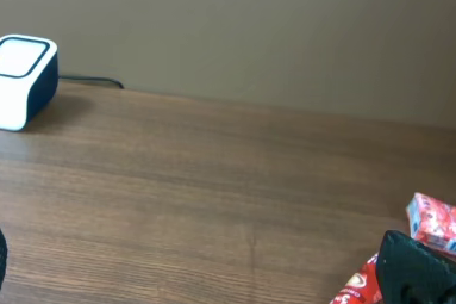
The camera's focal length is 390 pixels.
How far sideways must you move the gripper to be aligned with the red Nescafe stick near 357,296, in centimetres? 12.3 centimetres right, more or less.
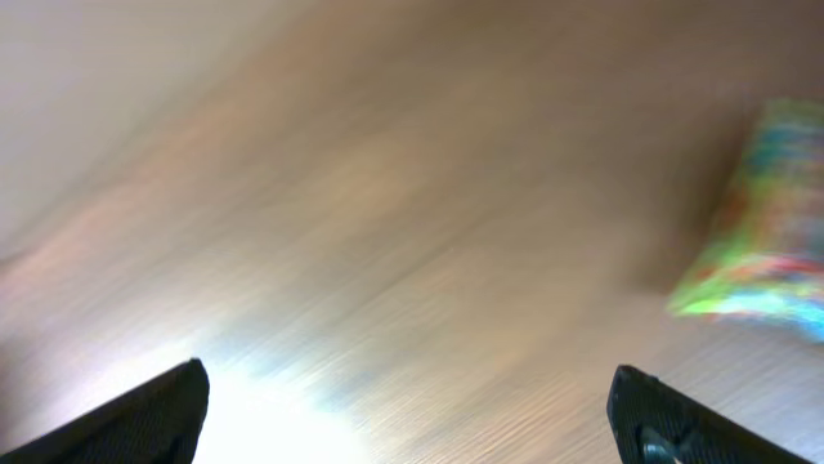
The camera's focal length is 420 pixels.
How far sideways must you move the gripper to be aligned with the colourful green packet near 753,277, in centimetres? 19.8 centimetres right, more or less.
